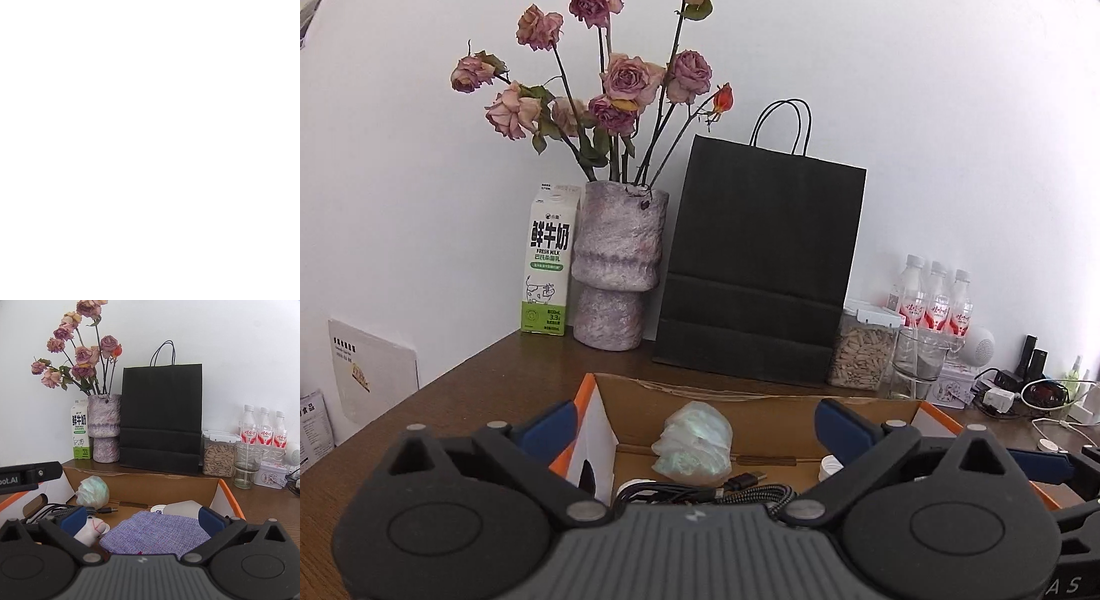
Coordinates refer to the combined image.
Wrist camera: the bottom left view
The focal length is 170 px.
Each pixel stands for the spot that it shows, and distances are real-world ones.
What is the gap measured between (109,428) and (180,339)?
0.417 m

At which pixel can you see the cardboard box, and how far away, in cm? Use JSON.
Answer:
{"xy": [143, 482], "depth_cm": 31.8}

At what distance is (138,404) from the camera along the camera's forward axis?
1.691 ft

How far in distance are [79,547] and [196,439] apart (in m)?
0.453

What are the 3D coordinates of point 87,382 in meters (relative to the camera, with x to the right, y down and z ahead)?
(-0.217, -0.244, 0.549)

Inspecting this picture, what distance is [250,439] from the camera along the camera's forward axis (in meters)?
0.474

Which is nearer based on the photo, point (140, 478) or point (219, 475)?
point (140, 478)

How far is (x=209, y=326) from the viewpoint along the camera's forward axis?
479mm

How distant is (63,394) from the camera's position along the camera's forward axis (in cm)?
72.5

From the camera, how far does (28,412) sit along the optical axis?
83.6 cm

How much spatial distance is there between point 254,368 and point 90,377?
55.5 cm

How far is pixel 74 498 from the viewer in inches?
13.32

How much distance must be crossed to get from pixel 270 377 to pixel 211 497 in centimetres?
49.1

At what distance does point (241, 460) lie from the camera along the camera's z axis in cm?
41.6

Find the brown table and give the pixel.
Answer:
[281, 521]

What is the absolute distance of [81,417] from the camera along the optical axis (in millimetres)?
606

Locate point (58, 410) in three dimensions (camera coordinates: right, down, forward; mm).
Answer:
(-452, -207, 754)

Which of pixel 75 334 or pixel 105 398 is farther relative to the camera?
pixel 75 334

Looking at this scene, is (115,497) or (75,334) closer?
(115,497)
